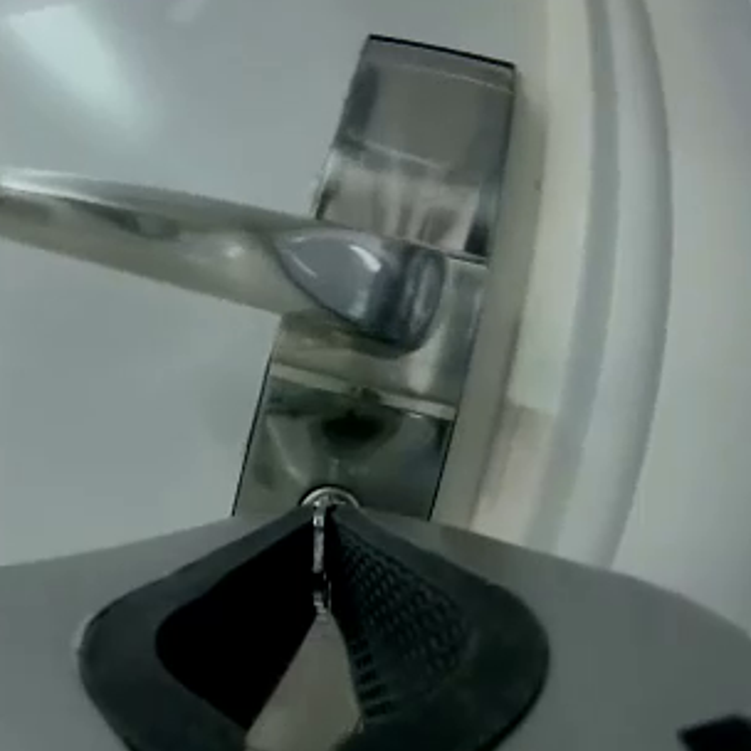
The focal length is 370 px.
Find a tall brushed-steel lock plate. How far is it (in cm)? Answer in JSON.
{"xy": [352, 413], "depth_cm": 11.9}
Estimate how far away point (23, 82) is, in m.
0.172
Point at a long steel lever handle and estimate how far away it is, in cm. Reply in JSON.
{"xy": [366, 287], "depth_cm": 6.9}
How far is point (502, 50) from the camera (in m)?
0.139
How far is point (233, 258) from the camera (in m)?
0.069
